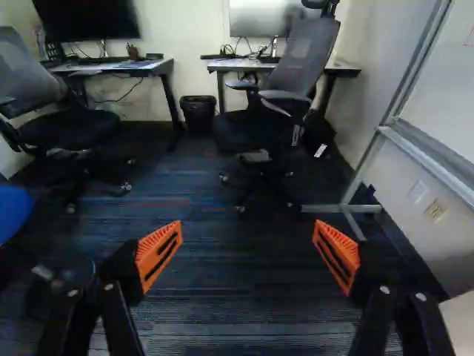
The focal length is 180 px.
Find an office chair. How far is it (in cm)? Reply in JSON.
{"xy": [296, 66], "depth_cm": 91.8}
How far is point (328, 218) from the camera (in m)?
1.217
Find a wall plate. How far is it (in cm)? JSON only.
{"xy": [436, 211], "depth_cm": 83.1}
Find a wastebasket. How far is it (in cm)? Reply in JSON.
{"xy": [198, 115], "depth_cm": 190.6}
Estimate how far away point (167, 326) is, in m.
0.766
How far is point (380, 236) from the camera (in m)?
1.110
